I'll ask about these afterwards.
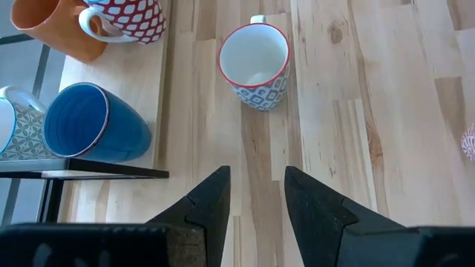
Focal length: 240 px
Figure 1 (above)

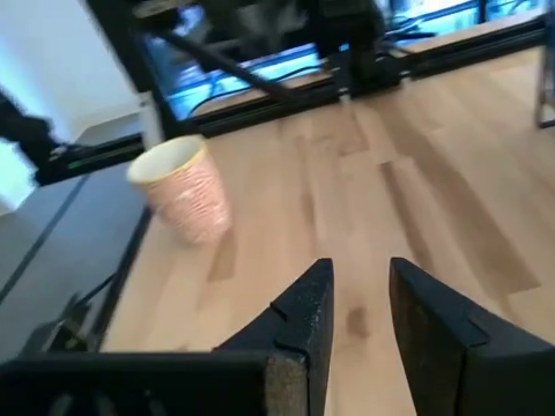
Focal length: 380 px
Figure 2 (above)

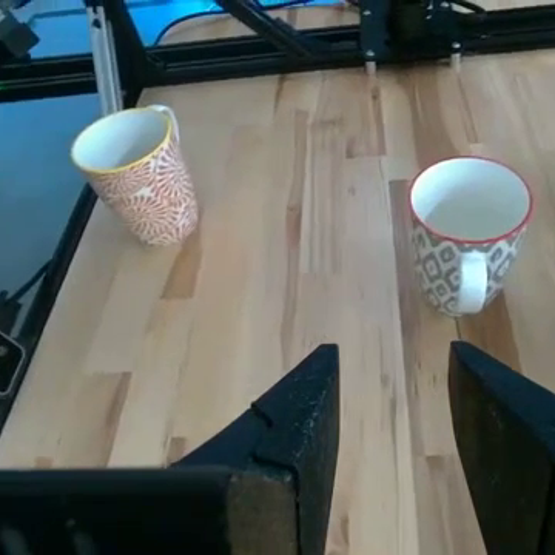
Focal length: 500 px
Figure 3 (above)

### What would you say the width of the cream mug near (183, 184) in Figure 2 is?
78 millimetres.

